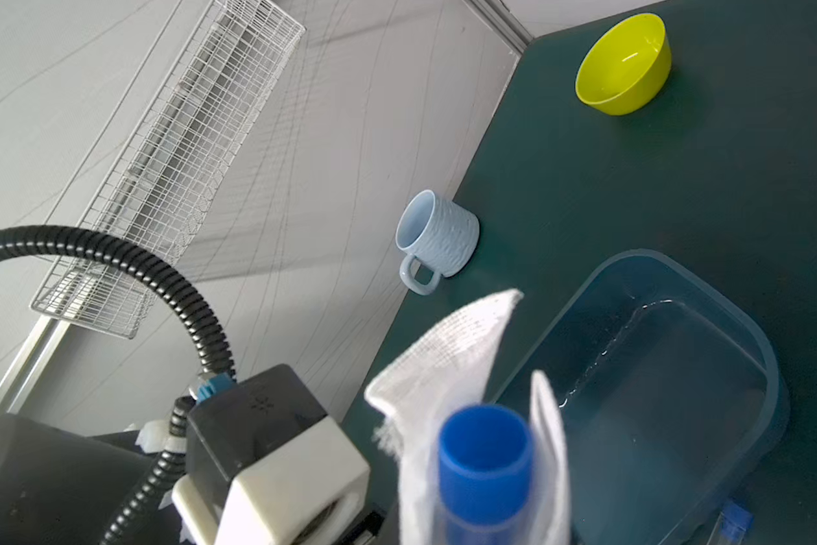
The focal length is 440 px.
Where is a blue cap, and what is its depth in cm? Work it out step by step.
Location: (483, 438)
Edges: (438, 479), (530, 481)
Apparent size = sqrt((530 - 438)^2 + (481 - 479)^2) = 92 px
Real size: about 1.6 cm
Distance from the camera = focal length * real size / apparent size = 440 * 1.6 / 92 = 7.7 cm
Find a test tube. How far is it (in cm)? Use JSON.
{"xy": [734, 521], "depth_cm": 28.4}
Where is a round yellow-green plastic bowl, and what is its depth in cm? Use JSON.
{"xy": [626, 67], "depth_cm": 54.8}
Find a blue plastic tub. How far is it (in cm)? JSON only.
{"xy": [656, 359], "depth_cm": 36.7}
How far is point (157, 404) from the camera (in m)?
0.595
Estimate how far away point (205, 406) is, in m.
0.125
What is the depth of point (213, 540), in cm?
12.3
